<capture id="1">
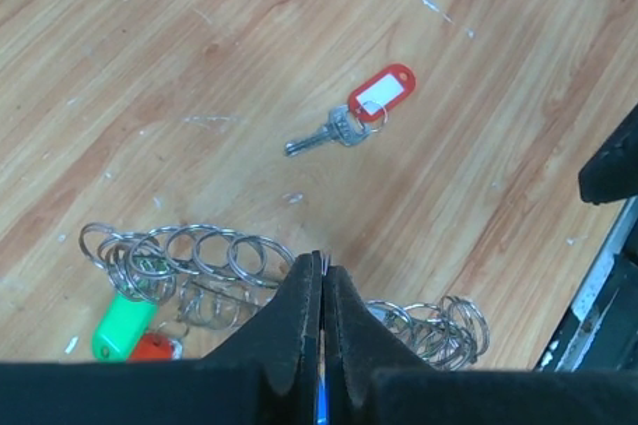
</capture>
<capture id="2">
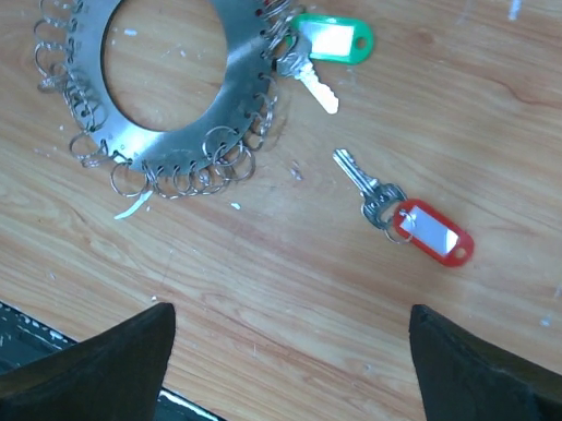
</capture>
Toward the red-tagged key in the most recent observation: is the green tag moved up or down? down
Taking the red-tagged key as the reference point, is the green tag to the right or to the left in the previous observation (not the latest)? left
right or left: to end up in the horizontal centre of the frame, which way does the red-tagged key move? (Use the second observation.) left
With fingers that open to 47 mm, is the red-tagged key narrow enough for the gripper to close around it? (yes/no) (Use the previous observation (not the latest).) yes
